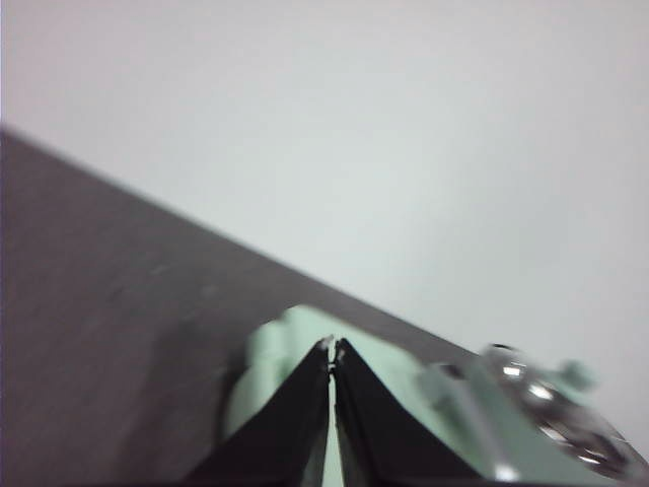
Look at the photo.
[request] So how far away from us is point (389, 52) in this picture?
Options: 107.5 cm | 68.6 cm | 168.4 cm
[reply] 68.6 cm
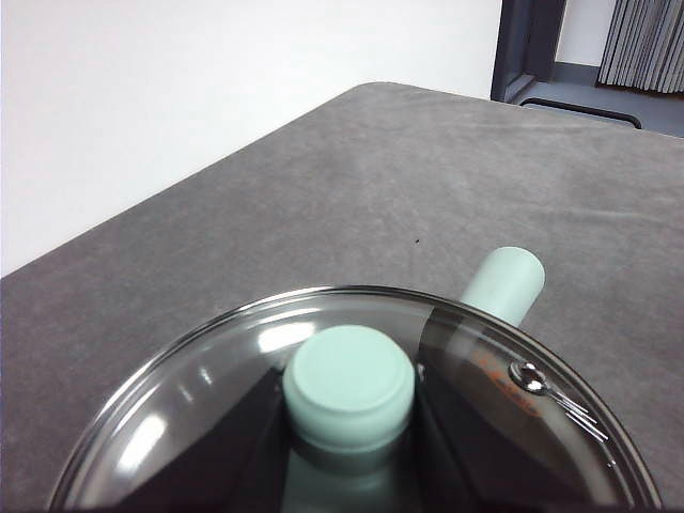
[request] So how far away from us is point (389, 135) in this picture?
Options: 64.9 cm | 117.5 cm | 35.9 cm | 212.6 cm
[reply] 64.9 cm
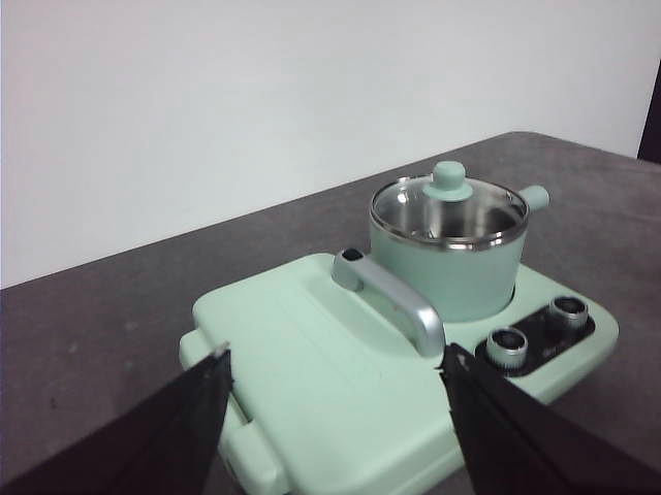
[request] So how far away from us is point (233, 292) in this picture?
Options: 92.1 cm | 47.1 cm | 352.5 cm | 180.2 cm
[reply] 47.1 cm
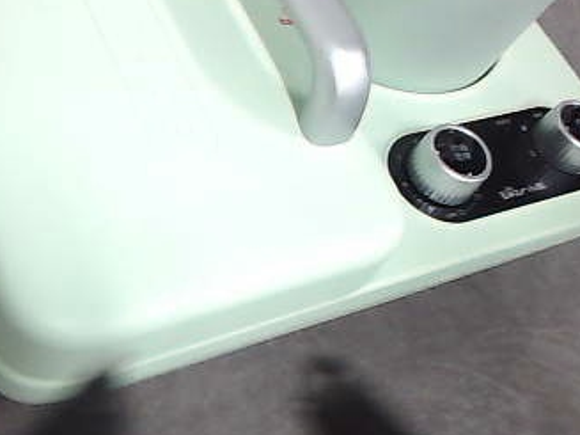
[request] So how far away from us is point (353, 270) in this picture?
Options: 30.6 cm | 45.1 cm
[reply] 30.6 cm
